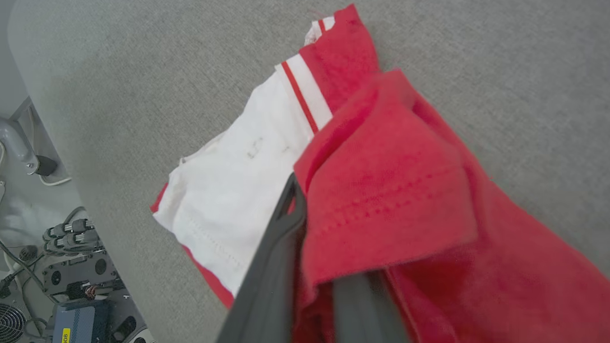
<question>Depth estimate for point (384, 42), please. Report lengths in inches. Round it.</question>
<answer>Around 7 inches.</answer>
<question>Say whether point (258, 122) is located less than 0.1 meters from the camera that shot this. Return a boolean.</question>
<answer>false</answer>
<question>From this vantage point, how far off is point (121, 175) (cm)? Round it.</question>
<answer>Roughly 23 centimeters.</answer>
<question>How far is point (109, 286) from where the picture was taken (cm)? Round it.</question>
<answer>Around 47 centimeters.</answer>
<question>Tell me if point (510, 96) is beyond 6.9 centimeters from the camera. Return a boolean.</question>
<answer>true</answer>
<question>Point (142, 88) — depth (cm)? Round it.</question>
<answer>It's about 24 centimeters away.</answer>
